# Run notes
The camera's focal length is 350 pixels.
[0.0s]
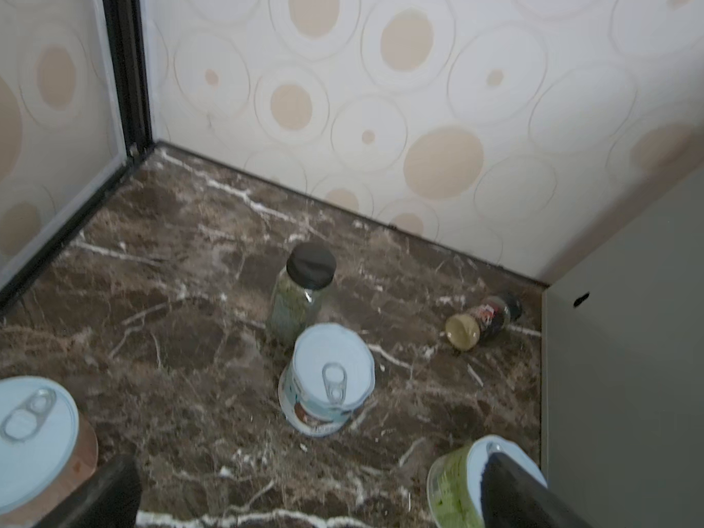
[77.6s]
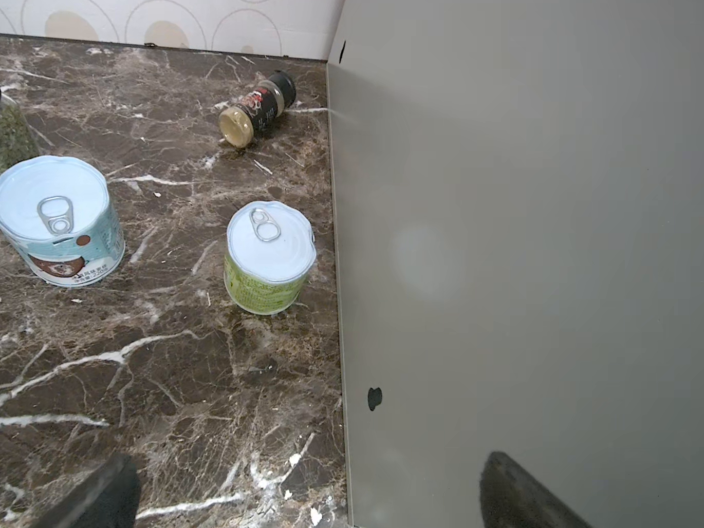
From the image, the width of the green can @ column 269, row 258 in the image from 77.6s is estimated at 3 inches.
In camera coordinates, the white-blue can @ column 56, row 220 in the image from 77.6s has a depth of 10 inches.
